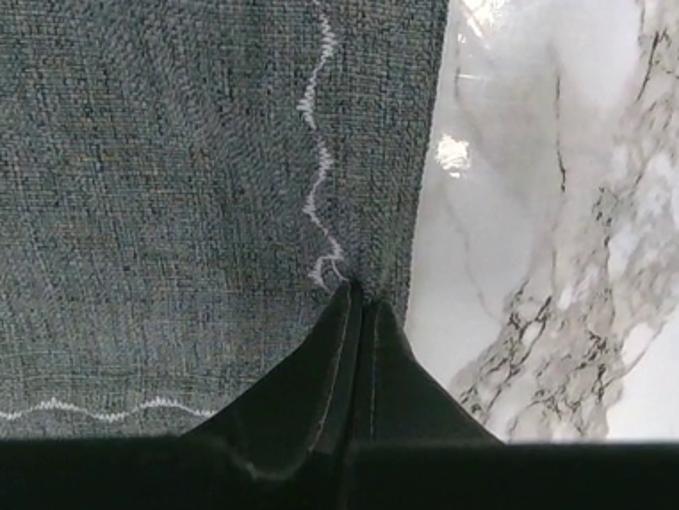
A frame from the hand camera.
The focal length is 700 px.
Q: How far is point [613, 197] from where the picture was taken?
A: 14.7 centimeters
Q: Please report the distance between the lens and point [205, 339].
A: 16.2 centimeters
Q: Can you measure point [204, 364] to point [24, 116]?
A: 6.6 centimeters
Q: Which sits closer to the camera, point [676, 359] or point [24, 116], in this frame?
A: Point [24, 116]
